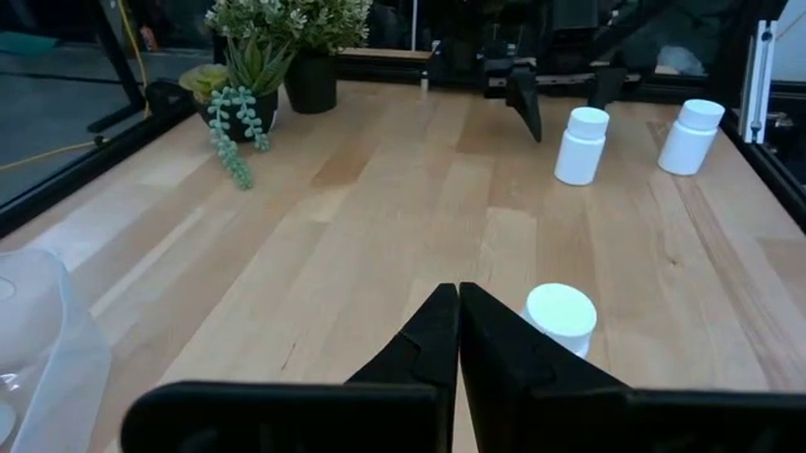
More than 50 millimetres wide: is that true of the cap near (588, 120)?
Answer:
no
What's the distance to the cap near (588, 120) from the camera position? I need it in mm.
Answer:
That's 392 millimetres.
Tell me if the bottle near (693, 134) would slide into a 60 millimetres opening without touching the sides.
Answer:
yes
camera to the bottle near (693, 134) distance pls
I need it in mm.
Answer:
I'd estimate 416 millimetres.
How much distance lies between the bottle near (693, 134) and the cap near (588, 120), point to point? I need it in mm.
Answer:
roughly 122 millimetres
